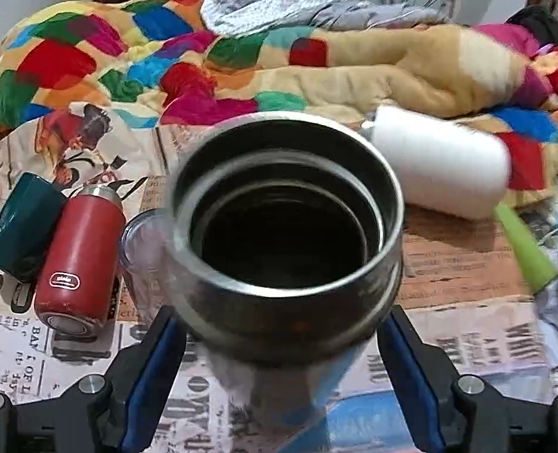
The dark green cup at (24, 226) sits ten inches from the camera.
The distance from the camera to the colourful quilt at (222, 75) comes out to twenty-seven inches.
The distance from the camera to the red bottle at (76, 264) is nine inches.
The distance from the camera to pixel (59, 274) is nine inches.
Measured in 3D, the distance from the dark green cup at (24, 226) to the red bottle at (76, 264) is three inches.
Along the camera's viewing axis, pixel (286, 429) is nine inches out.
